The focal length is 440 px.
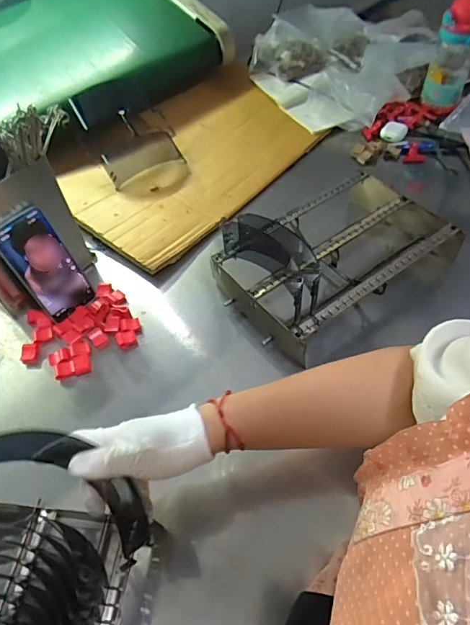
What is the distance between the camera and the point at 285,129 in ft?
2.929

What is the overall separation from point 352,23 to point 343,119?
1.175 feet

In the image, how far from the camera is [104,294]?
66.4cm

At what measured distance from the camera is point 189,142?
33.50 inches

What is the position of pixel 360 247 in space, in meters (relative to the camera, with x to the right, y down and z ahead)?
(0.208, -0.109, 0.730)

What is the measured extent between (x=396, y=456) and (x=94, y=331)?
46.4cm

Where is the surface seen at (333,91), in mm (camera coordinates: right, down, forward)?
(204, -459, 908)

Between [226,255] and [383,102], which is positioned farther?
[383,102]

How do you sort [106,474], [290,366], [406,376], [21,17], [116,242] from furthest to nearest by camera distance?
1. [21,17]
2. [116,242]
3. [290,366]
4. [406,376]
5. [106,474]

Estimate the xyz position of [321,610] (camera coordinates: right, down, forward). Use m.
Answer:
(0.072, 0.248, 0.365)

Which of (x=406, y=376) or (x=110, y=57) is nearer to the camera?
(x=406, y=376)

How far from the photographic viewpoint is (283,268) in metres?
0.612

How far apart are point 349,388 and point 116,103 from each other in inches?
27.05

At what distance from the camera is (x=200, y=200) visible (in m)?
0.784

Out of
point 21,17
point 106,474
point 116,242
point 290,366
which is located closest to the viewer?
point 106,474

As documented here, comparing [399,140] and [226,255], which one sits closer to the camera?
[226,255]

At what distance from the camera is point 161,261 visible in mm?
690

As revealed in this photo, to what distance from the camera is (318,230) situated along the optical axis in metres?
0.791

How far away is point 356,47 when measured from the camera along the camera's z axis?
3.344 ft

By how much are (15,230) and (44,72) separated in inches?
16.28

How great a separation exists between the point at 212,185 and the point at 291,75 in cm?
36.5

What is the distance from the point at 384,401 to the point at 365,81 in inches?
30.07

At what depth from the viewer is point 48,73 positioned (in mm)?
792
